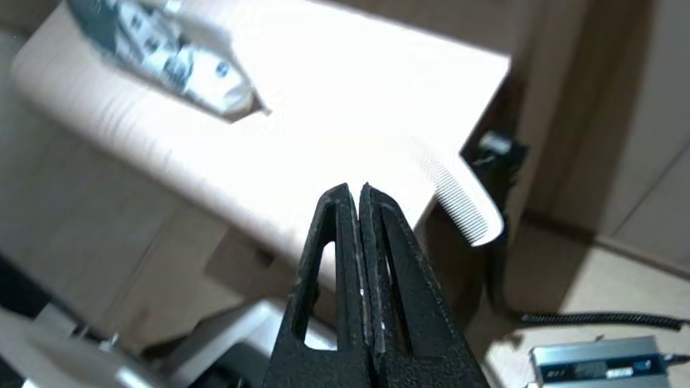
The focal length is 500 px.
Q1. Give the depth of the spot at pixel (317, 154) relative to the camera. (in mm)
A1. I'd say 384 mm.

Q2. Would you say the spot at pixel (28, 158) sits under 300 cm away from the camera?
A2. Yes

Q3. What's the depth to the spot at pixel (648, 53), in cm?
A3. The spot at pixel (648, 53) sits about 54.6 cm away.

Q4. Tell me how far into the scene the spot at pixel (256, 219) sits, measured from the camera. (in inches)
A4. Maybe 14.6 in.

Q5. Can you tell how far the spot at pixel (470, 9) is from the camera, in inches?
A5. 15.8 in from the camera.

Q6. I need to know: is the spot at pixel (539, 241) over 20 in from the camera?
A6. Yes

